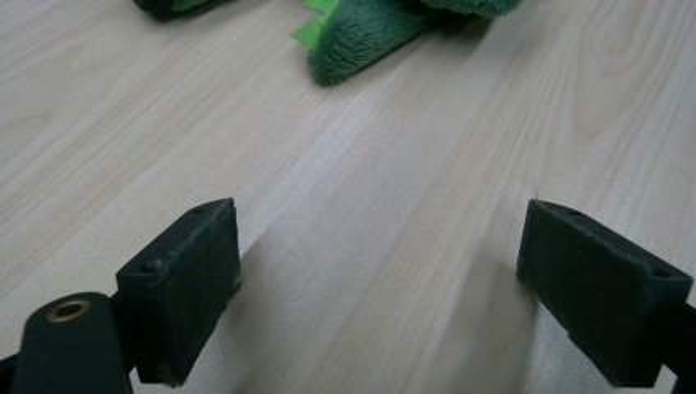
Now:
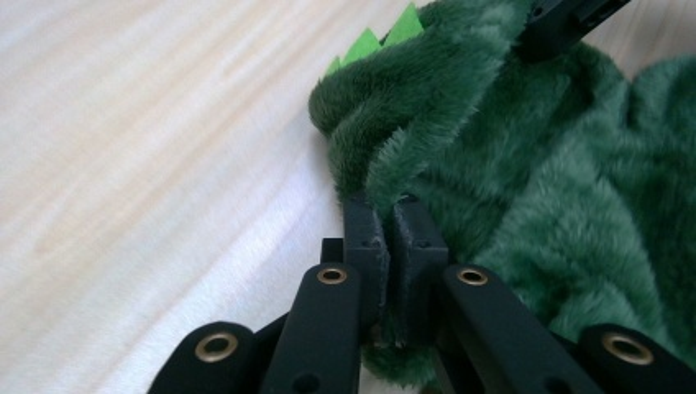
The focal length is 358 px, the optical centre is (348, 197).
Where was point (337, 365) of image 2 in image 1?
on the gripper
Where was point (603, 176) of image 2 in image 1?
out of view
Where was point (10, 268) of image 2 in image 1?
out of view
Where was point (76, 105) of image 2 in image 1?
out of view
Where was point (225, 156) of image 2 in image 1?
out of view
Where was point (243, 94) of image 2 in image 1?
out of view
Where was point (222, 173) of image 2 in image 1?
out of view
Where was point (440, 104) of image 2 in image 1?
moved
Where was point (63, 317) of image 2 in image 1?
out of view
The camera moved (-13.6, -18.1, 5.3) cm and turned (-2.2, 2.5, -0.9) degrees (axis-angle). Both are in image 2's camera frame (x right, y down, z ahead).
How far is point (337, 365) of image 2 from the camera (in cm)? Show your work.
In image 1: it moves with the camera, so can't triangulate
Estimated depth ~ 5.0 cm
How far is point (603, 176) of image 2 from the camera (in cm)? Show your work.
In image 1: out of view, so can't triangulate
Estimated depth ~ 9.4 cm
